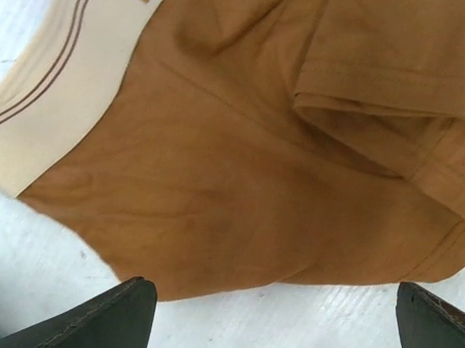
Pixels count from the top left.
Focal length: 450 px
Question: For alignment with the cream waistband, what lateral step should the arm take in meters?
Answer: About 0.108 metres to the left.

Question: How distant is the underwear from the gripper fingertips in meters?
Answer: The gap is 0.090 metres.

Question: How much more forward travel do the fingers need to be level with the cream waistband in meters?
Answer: That'd be 0.097 metres.

